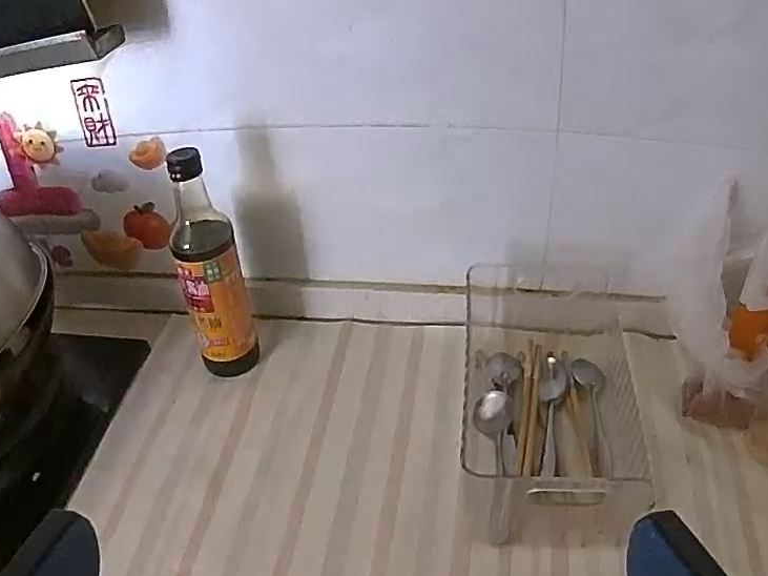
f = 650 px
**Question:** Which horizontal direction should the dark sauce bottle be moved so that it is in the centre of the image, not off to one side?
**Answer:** right

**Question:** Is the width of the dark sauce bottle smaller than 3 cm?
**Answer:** no

